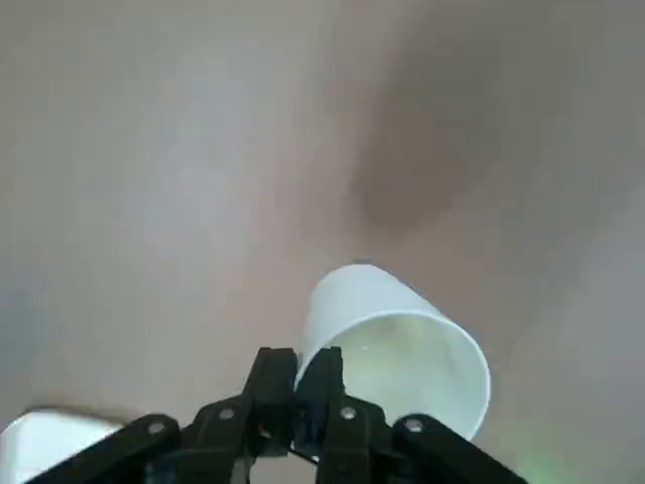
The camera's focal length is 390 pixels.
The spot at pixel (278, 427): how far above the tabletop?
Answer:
0.217 metres
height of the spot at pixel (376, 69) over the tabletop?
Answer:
0.000 metres
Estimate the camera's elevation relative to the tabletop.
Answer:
0.302 metres
